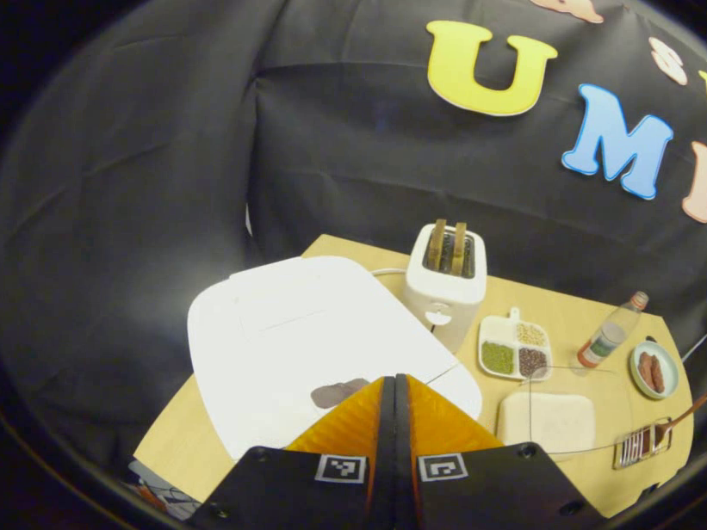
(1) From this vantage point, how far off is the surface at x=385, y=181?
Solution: It's about 29.9 inches away.
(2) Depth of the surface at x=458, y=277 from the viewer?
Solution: It's roughly 17.4 inches from the lens.
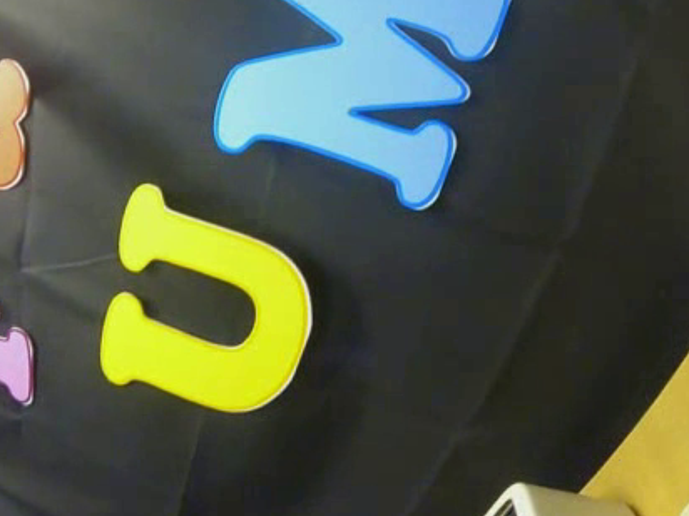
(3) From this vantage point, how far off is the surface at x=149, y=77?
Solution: It's about 25.8 inches away.
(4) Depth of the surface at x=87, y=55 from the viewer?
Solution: It's roughly 26.1 inches from the lens.
